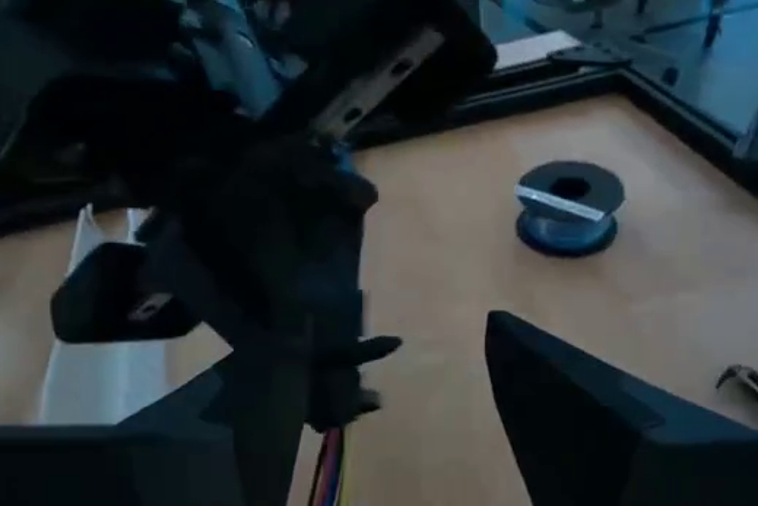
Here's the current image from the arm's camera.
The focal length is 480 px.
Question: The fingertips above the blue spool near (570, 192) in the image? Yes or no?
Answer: No.

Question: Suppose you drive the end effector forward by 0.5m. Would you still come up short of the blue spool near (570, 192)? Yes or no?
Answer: No.

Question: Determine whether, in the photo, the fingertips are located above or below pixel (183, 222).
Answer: Below.

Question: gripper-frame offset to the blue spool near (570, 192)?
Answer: 13.6cm right / 2.1cm down / 22.1cm forward.

